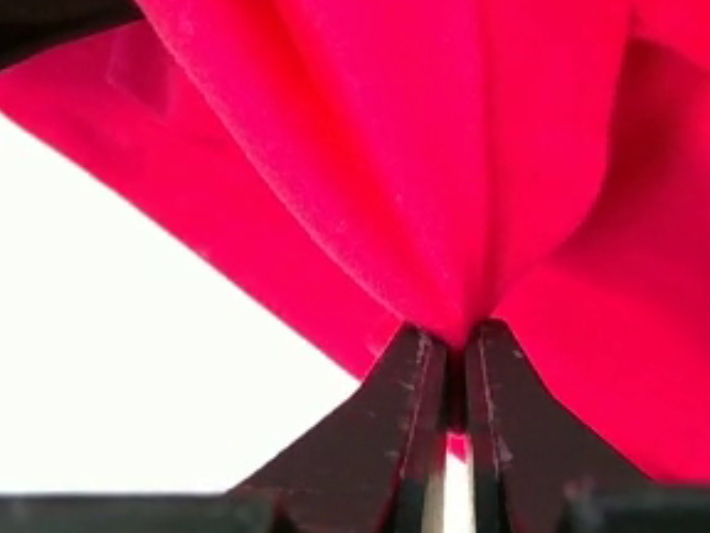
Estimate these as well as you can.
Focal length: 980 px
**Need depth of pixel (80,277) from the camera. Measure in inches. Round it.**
Roughly 11 in

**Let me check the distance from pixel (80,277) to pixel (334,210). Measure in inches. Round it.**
Roughly 6 in

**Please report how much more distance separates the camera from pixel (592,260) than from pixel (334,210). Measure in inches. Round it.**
Roughly 2 in

